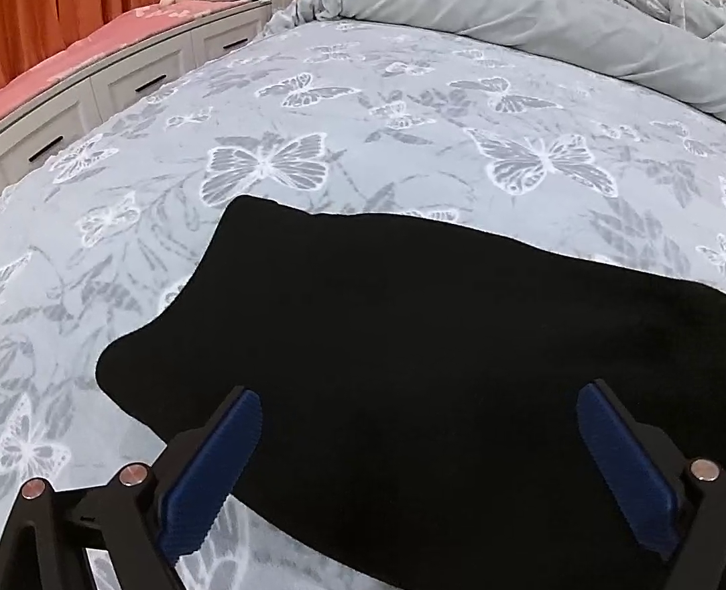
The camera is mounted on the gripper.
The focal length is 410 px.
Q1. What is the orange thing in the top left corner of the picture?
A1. It looks like a hanging orange curtain.

Q2. Between the butterfly-print bedspread at <419, 133> and the spot at pixel <434, 389>, which is nearer the lens?
A2. the spot at pixel <434, 389>

Q3. What's the camera's distance to the point at <453, 369>, in centimeters?
A3. 19.2 centimeters

Q4. From this vantage point, how far off is the spot at pixel <542, 439>, in centimeters?
A4. 16.6 centimeters

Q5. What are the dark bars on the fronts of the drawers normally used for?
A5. They are handles used for pulling the drawers open.

Q6. What's the depth of the spot at pixel <533, 139> in this frame, in centimeters?
A6. 40.2 centimeters

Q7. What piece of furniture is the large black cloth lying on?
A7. Bed

